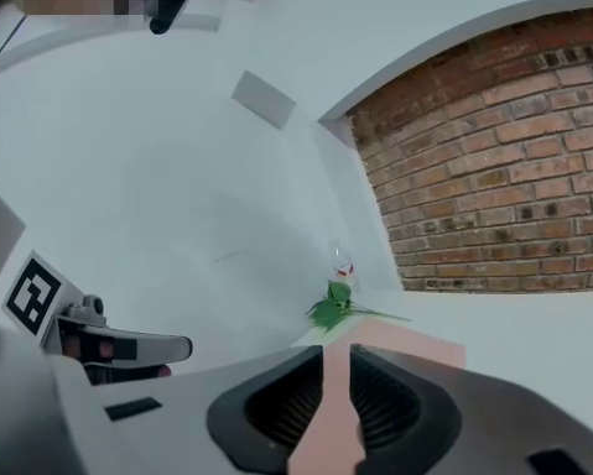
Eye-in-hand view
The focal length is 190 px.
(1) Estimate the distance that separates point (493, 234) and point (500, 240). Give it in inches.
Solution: Around 1.3 in.
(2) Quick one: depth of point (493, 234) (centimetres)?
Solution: 38.8 cm, roughly.
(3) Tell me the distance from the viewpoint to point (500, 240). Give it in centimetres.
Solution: The camera is 37.1 cm from point (500, 240).
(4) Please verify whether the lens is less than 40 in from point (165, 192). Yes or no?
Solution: Yes
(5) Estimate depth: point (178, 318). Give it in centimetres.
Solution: Point (178, 318) sits about 46.2 cm away.
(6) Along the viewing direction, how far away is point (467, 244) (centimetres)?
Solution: Its depth is about 46.6 cm.
